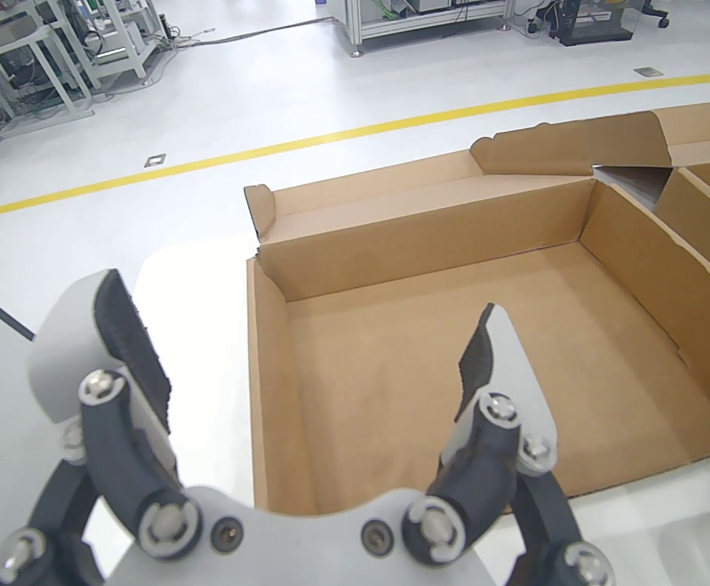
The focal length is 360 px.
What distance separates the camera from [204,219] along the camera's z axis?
63.85 inches

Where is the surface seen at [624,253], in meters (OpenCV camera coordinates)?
(0.227, -0.033, 0.323)

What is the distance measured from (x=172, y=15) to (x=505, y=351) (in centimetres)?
587.3

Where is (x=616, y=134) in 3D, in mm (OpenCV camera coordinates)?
(276, -168, 397)

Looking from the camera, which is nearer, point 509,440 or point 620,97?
point 509,440

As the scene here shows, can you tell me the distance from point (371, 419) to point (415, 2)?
329.9 cm

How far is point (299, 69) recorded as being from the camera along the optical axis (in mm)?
2702

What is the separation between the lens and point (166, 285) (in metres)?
0.378

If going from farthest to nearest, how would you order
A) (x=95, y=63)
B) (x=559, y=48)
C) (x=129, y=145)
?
(x=95, y=63) → (x=559, y=48) → (x=129, y=145)

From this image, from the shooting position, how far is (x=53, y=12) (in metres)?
2.454

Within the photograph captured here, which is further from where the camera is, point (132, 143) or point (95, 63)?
point (95, 63)

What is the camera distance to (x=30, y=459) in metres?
0.429

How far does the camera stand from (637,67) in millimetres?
2261

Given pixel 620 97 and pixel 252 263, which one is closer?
pixel 252 263

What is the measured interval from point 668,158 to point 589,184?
0.287 feet

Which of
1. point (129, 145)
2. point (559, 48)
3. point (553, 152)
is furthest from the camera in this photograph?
point (559, 48)

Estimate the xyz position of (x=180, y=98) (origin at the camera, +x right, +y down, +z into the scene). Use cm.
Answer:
(-138.9, -157.2, 263.2)

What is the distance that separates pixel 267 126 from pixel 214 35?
2470 millimetres

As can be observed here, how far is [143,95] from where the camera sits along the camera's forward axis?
2790mm

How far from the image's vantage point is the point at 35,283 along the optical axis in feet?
4.651

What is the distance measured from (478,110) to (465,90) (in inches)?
10.40

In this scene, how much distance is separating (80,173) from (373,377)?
266.1 centimetres

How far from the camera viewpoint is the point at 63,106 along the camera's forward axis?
2836 mm
